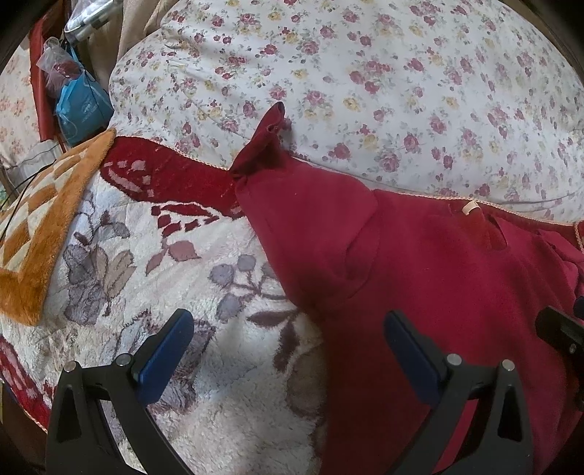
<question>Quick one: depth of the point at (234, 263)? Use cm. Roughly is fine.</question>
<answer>The depth is 20 cm.</answer>
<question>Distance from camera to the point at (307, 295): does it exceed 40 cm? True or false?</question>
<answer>False</answer>
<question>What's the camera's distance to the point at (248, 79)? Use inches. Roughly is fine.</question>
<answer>Approximately 12 in.</answer>
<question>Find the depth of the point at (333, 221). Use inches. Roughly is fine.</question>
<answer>That's 8 in.</answer>
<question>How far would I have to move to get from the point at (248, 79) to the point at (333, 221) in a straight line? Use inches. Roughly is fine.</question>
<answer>They're about 13 in apart.</answer>
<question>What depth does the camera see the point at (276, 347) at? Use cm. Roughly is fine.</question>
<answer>14 cm.</answer>
